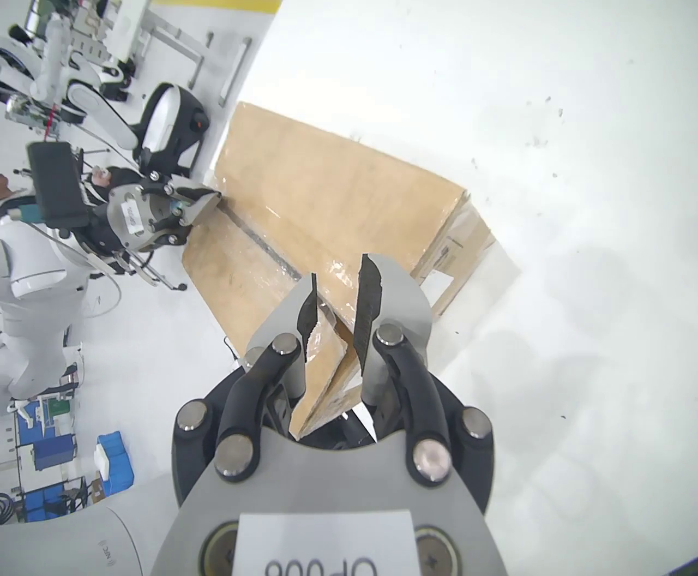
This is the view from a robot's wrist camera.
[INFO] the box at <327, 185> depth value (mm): 213
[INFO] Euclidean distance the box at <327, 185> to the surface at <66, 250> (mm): 303
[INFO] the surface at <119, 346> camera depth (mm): 2834
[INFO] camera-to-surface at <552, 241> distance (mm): 248
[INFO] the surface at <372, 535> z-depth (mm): 49
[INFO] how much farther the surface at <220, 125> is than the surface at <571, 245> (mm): 1586
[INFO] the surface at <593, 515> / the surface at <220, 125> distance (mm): 2354
